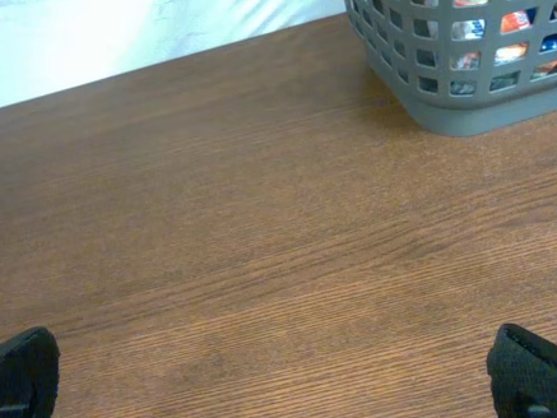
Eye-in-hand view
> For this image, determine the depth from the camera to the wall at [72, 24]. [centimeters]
The depth is 53.2 centimeters.
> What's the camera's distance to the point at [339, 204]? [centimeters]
I'd say 31.5 centimeters.
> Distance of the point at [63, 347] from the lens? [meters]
0.279 meters, roughly.
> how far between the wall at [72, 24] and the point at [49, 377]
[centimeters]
About 56.6 centimeters.
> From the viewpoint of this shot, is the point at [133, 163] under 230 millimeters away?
No
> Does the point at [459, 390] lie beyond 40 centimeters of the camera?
No
